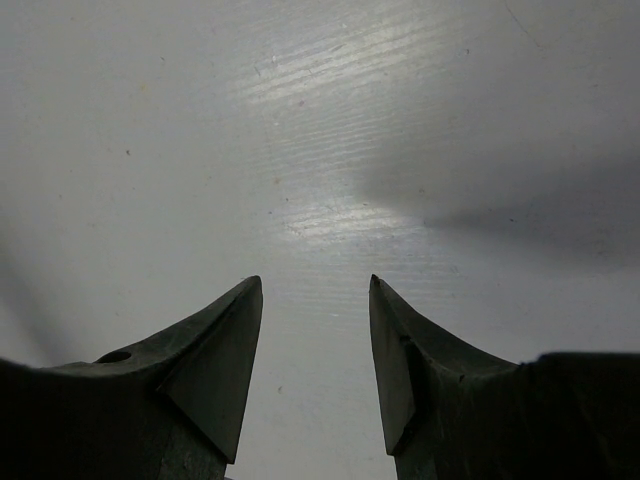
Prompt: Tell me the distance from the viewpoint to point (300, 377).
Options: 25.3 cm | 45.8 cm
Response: 25.3 cm

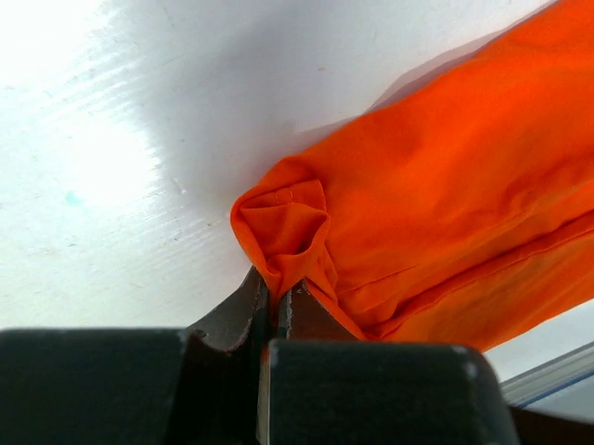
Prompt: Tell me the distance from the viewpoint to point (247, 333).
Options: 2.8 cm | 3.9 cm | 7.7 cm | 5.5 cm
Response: 7.7 cm

